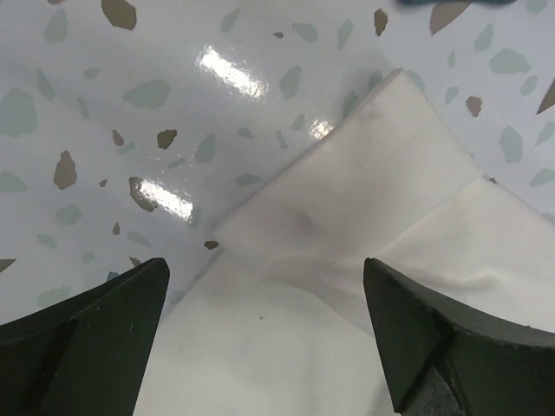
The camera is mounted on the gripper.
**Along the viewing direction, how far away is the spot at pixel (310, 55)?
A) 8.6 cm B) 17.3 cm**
B

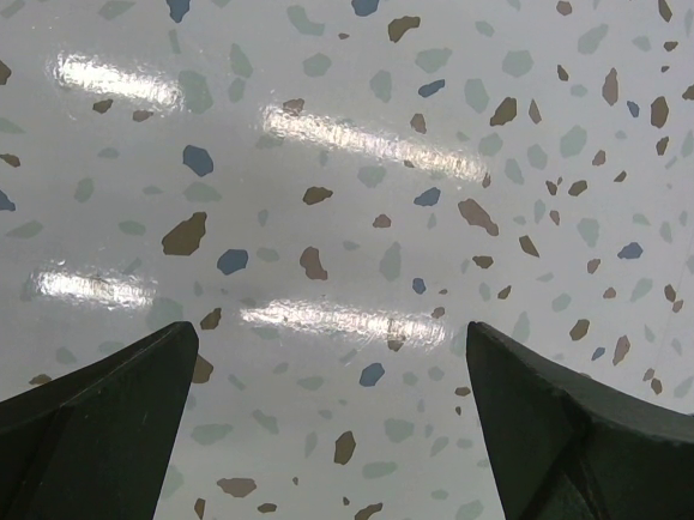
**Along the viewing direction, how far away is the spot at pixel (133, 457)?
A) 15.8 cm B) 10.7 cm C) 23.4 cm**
B

